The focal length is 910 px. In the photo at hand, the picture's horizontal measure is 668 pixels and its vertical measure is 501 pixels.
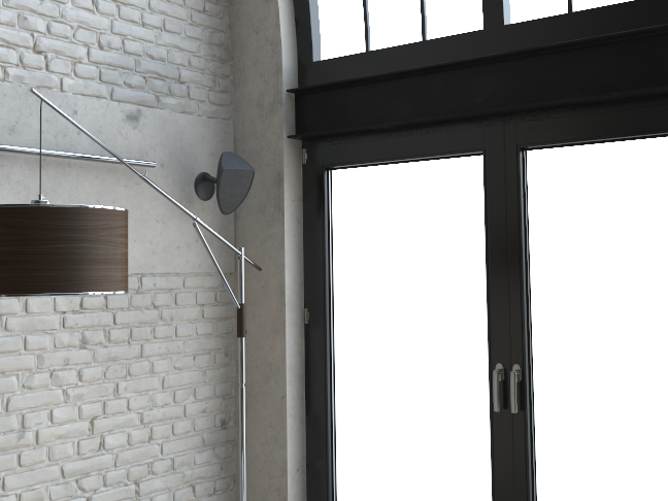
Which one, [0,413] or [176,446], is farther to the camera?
[176,446]

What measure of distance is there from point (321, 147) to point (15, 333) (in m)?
1.71

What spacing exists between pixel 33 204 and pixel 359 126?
76.1 inches

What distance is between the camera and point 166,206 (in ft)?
14.3

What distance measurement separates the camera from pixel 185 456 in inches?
174

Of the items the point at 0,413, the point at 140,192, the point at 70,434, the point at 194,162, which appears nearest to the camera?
the point at 0,413

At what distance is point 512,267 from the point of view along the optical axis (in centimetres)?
392

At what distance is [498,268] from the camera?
13.0 ft

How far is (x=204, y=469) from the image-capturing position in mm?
4524

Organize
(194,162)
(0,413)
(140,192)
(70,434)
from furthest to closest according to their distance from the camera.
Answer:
(194,162), (140,192), (70,434), (0,413)

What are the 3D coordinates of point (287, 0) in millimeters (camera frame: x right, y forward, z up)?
(-238, 4587, 1270)

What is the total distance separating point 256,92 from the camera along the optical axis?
4655 millimetres

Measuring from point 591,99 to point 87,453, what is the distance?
2.58 m

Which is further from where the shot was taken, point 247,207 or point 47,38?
point 247,207

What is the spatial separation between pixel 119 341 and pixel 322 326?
1.00 metres

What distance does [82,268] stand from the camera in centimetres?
277

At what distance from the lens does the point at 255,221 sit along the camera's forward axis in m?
4.65

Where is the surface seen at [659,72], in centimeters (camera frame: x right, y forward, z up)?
(126, 350, 69)

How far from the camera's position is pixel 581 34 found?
12.2 feet

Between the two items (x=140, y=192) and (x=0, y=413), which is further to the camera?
(x=140, y=192)

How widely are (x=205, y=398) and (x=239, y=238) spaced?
0.82 m

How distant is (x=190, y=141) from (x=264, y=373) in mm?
1212

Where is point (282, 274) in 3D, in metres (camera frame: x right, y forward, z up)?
(-0.25, 4.53, -0.12)
